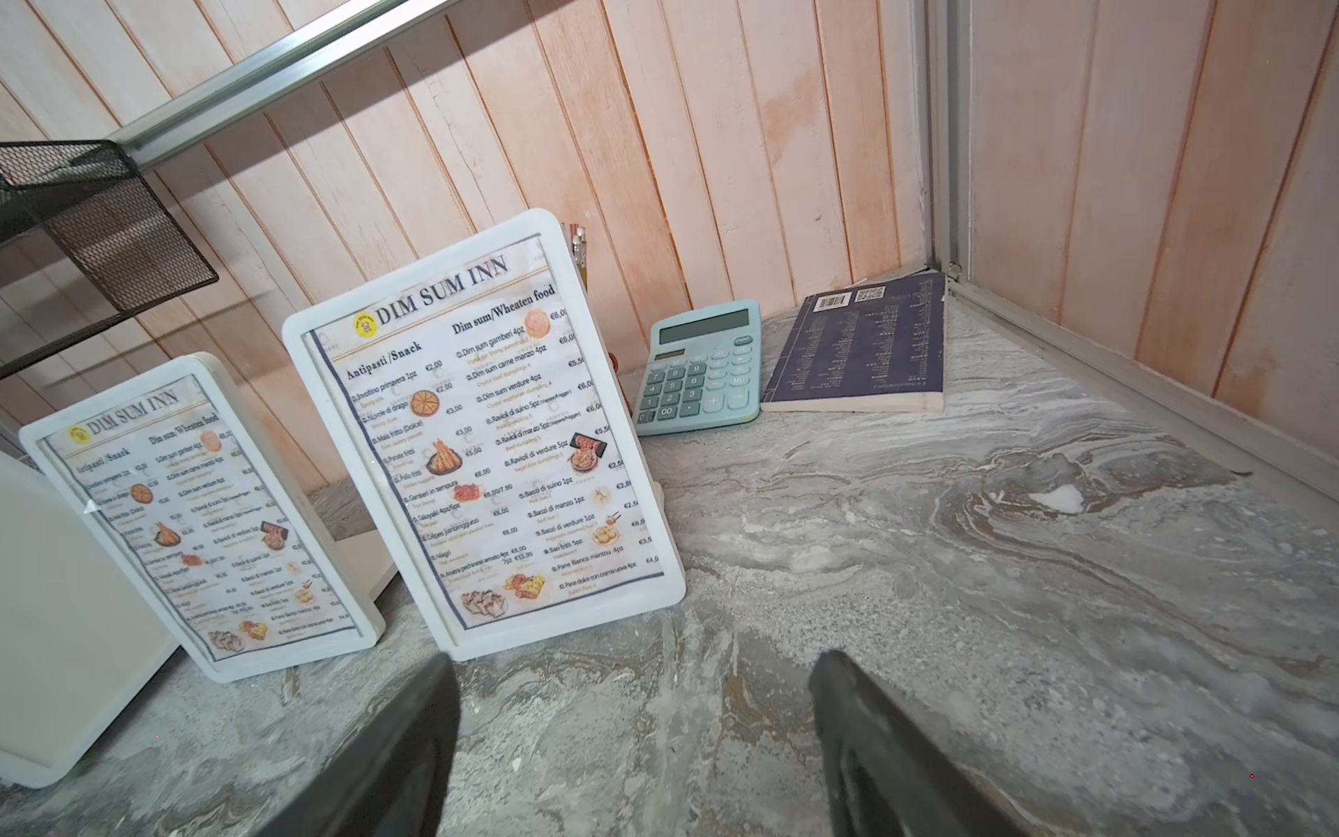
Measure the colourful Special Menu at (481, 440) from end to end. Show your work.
Real size ~ 19.8 cm
Opposite edges: (422, 284), (546, 608)
Size in pixels = sqrt((546 - 422)**2 + (608 - 284)**2) = 347 px
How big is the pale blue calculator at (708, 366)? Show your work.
Real size ~ 11.8 cm
Opposite edges: (644, 373), (760, 361)
Size in pixels = sqrt((760 - 644)**2 + (373 - 361)**2) = 117 px
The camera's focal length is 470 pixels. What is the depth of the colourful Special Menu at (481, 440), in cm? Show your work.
Distance = focal length * real size / size in pixels = 470 * 19.8 / 347 = 26.8 cm
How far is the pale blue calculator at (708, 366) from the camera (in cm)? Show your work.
Distance = focal length * real size / size in pixels = 470 * 11.8 / 117 = 47.4 cm
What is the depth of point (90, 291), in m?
0.522
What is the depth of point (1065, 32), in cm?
34.1
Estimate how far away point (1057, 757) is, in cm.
17.6
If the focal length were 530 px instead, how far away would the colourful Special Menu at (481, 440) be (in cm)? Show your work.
Distance = focal length * real size / size in pixels = 530 * 19.8 / 347 = 30.2 cm
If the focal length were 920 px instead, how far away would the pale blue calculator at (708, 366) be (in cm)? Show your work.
Distance = focal length * real size / size in pixels = 920 * 11.8 / 117 = 92.8 cm
